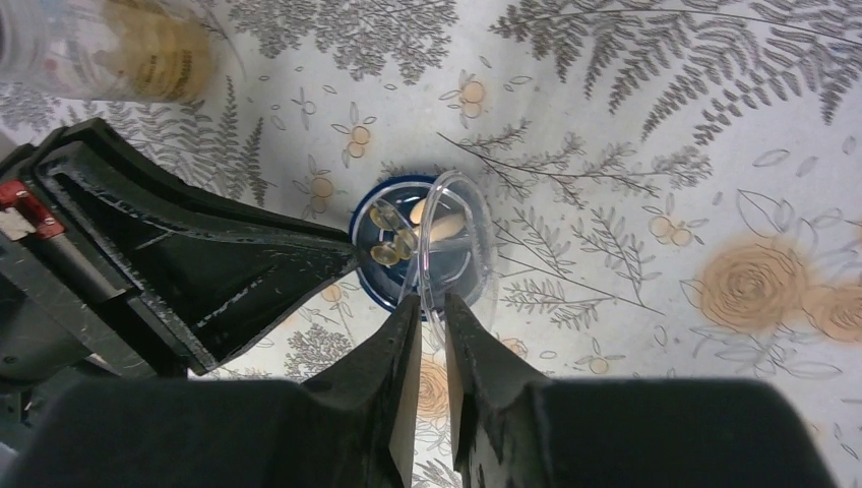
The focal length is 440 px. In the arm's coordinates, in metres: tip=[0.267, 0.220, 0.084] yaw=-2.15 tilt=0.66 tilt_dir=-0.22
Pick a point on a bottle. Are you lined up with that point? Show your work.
Bottle: pixel (87, 50)
Going straight down, the gripper lands at: (468, 255)
Gap right in the image ≈ -0.150 m
Gap up in the image ≈ 0.090 m
Image right, in the arm's axes = (cos(yaw), sin(yaw)) = (cos(-2.15), sin(-2.15)) = (-0.547, -0.837)
Image up, in the arm's axes = (-sin(yaw), cos(yaw)) = (0.837, -0.547)
Move = gap right × image right + gap up × image up = -0.150 × (-0.547, -0.837) + 0.090 × (0.837, -0.547) = (0.157, 0.076) m
New position = tip + move = (0.267, 0.220) + (0.157, 0.076) = (0.424, 0.296) m
Distance to move = √(0.157² + 0.076²) = 0.174 m
Lined up (within 0.02 m)? 0.174 ≥ 0.02, so no
